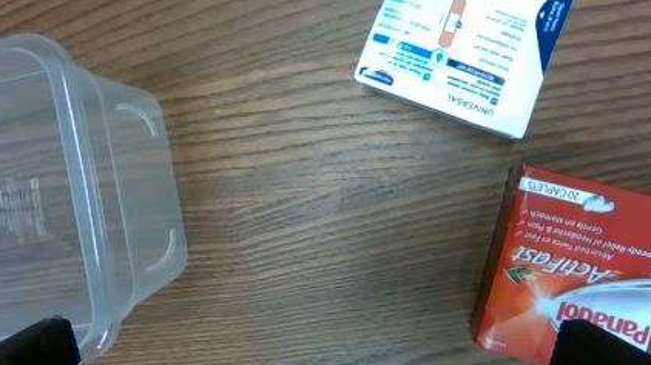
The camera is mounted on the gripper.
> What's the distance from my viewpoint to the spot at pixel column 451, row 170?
10.4 in from the camera.
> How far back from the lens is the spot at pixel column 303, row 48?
It's 10.7 in away.
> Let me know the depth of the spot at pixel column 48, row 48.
I'd say 7.5 in.
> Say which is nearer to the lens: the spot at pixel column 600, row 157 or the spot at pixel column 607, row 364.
That's the spot at pixel column 607, row 364.
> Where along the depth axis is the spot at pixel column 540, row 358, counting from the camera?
Depth: 9.0 in.
